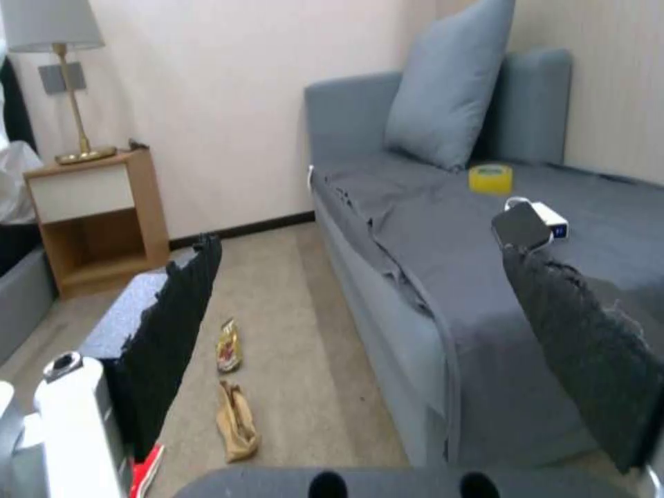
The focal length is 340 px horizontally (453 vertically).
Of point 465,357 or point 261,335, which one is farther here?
point 261,335

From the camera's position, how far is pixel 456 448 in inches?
20.33

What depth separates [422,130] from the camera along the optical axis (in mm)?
1323

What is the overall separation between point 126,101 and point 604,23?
1.955 meters

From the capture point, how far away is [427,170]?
1222mm

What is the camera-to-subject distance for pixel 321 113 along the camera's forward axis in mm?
1725

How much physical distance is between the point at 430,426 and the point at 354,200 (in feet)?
1.827

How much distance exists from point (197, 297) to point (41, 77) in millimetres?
2076

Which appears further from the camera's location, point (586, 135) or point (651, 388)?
point (586, 135)

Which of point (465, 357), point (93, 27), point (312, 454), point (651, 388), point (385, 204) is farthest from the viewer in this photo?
point (93, 27)

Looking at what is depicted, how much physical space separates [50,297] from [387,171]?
148.0 cm

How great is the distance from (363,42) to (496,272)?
150.7 cm

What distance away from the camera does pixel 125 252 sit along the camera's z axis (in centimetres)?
171.0

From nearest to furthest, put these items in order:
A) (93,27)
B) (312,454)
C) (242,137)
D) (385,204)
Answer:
1. (312,454)
2. (385,204)
3. (93,27)
4. (242,137)

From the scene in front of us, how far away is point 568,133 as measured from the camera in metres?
1.120

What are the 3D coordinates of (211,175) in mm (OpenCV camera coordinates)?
(-657, -309, 1837)

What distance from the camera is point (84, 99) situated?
163.8 centimetres

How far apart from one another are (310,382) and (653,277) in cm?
74.8

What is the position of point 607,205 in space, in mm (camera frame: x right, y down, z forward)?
(648, -80, 785)

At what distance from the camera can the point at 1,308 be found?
1.167 meters

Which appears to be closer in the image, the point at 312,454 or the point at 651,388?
the point at 651,388

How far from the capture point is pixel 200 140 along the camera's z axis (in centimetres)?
178.6

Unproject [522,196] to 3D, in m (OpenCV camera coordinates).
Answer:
(0.511, -0.109, 0.898)
